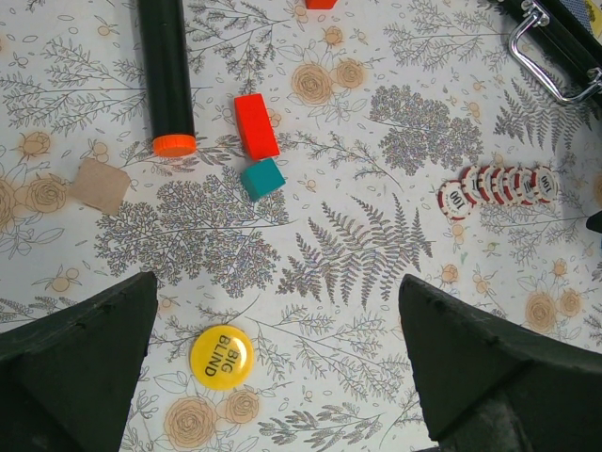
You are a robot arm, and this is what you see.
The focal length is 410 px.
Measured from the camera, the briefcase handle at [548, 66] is 47.3 centimeters away.
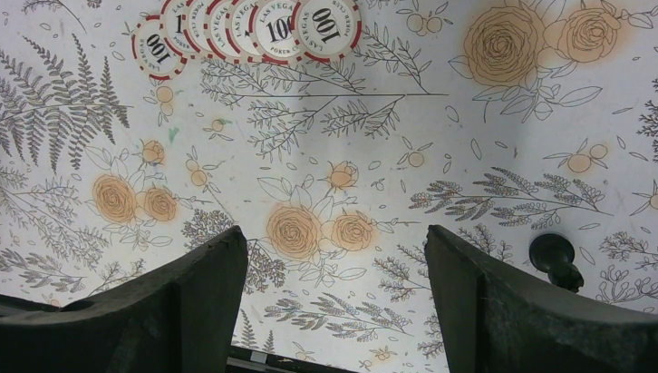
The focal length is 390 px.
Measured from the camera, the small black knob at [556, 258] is 21.7 centimeters away.
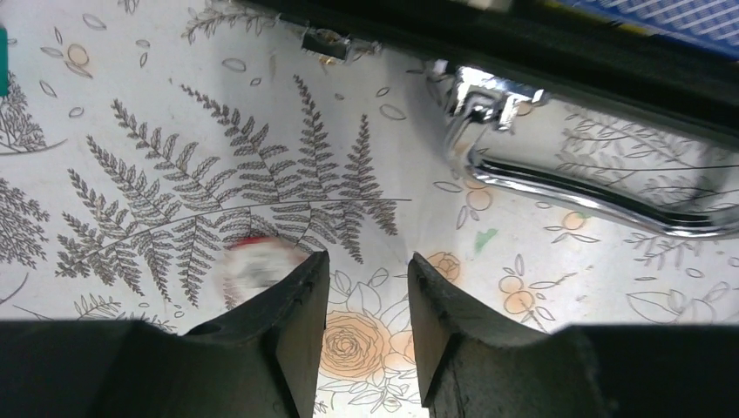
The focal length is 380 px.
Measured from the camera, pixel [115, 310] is 17.7 centimeters away.
